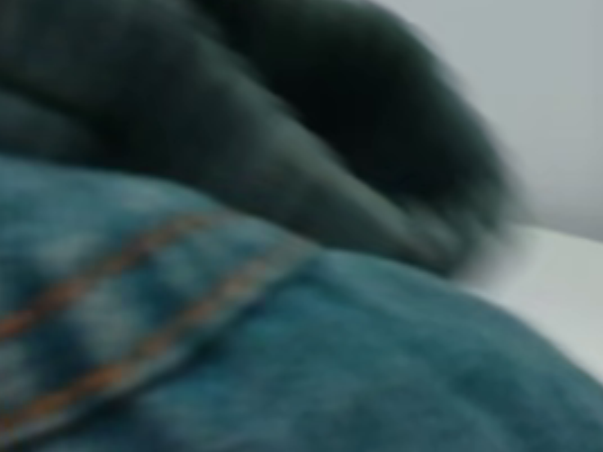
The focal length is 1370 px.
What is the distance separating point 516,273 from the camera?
32.42 inches

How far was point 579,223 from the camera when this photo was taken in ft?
3.176

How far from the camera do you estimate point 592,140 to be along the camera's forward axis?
3.110ft

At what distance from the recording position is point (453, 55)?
1037mm

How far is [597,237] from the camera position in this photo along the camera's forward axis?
957 mm

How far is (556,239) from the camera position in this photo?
3.013ft

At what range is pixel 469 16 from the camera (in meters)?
1.020
